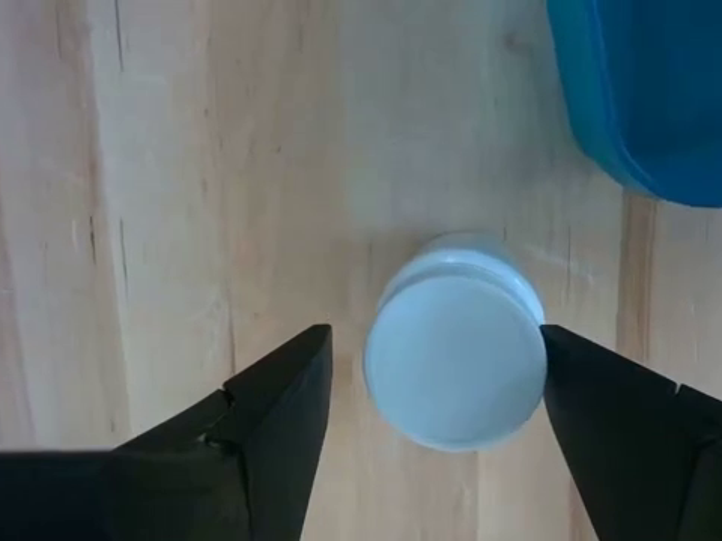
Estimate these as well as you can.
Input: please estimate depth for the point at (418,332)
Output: 0.097 meters
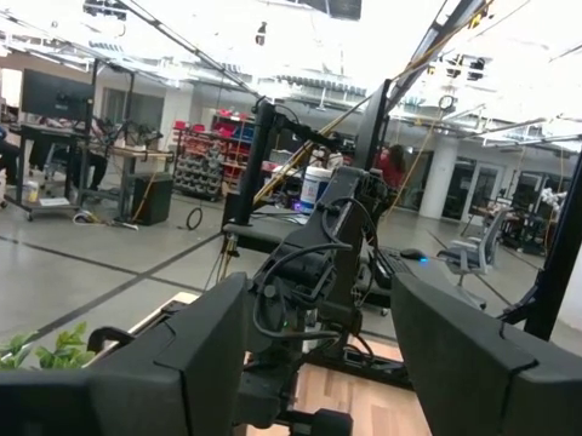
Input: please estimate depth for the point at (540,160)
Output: 5.018 meters
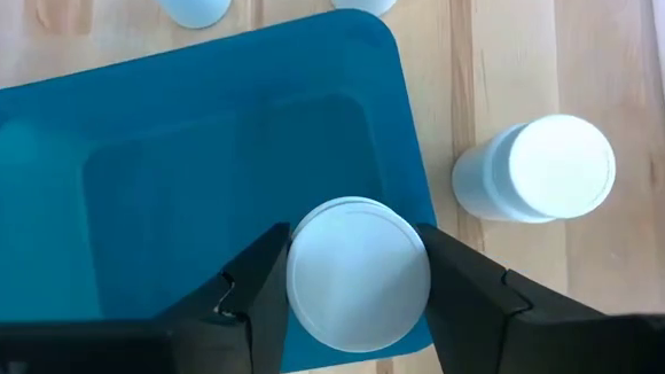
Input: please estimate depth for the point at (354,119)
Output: 0.203 meters
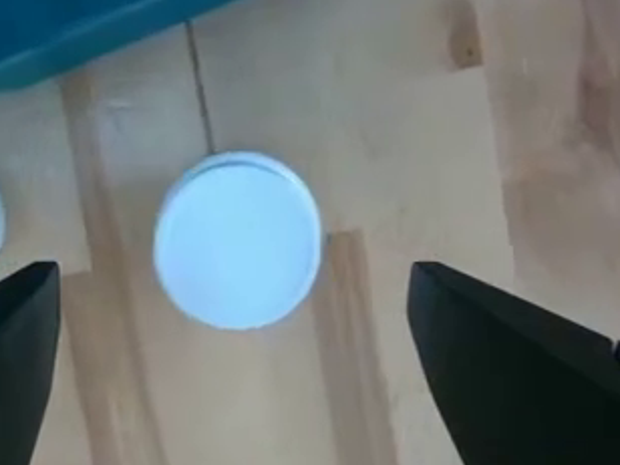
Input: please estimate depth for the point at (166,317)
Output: 0.212 meters
